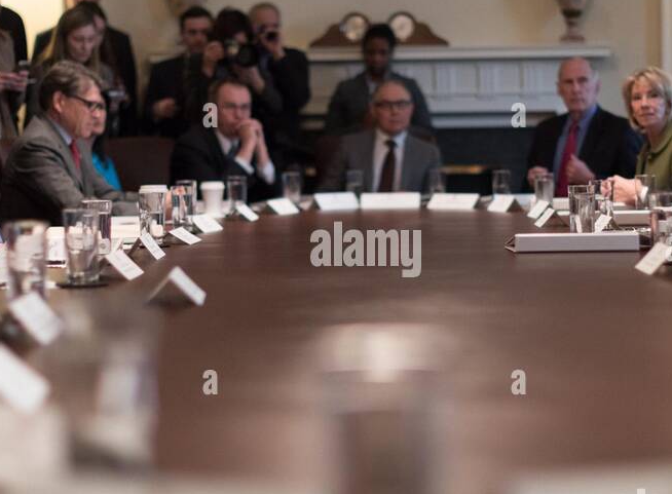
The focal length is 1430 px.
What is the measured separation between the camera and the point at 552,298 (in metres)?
2.48

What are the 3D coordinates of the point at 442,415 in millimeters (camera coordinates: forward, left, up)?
(1016, -76, -120)

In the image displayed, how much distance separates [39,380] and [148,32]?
8569 millimetres

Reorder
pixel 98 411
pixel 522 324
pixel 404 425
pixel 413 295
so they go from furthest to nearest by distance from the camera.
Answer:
pixel 413 295 → pixel 522 324 → pixel 98 411 → pixel 404 425

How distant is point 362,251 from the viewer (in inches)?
135

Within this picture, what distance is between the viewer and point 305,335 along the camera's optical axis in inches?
82.3

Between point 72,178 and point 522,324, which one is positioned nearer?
point 522,324

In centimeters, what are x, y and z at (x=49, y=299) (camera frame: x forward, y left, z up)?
(257, 51, -9)

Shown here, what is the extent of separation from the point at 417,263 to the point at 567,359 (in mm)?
1343

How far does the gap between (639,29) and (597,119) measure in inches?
94.1

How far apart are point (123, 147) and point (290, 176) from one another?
2356 millimetres

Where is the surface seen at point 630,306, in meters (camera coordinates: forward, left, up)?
(2.34, -0.48, -0.10)

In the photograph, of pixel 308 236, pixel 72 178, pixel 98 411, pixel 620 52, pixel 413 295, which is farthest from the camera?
pixel 620 52

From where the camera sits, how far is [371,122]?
834cm

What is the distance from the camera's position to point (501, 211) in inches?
213

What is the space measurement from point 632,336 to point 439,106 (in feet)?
25.3

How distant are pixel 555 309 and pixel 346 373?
136cm

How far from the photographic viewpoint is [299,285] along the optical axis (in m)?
2.78

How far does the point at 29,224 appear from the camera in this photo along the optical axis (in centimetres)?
236

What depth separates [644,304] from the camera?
7.75 ft

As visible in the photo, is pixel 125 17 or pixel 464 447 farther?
pixel 125 17

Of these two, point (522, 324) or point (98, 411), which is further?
point (522, 324)

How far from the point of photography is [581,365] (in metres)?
1.79
